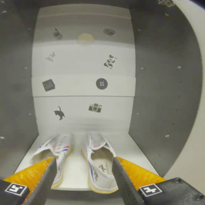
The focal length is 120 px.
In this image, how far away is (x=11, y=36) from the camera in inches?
7.26

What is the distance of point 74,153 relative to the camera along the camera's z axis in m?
0.310

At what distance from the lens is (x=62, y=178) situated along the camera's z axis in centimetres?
20.4

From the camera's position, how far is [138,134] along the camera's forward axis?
378 mm

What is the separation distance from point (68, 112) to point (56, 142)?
14.3 centimetres

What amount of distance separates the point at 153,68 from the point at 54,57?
1.000 ft

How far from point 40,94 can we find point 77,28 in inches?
11.76

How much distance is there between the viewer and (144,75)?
1.160 feet

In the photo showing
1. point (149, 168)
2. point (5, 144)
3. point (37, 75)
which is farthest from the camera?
point (37, 75)

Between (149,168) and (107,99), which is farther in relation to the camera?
(107,99)

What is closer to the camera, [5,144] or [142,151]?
[5,144]

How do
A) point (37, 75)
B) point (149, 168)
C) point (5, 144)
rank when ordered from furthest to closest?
point (37, 75) > point (149, 168) > point (5, 144)

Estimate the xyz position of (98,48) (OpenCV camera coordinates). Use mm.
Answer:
(-5, -211, 377)

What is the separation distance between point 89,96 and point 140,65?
0.685 feet

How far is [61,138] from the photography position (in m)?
0.307

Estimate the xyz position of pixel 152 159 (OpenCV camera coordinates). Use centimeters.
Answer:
(14.2, 16.5, 27.3)

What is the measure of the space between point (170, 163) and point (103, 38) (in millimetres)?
458

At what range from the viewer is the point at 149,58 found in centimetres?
31.4

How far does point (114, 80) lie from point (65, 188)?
15.05 inches

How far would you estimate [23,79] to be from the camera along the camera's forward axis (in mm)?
288

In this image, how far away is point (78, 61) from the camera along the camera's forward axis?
0.373 meters

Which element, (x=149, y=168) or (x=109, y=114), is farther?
(x=109, y=114)

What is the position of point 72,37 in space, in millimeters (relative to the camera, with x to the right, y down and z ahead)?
(-90, -262, 352)
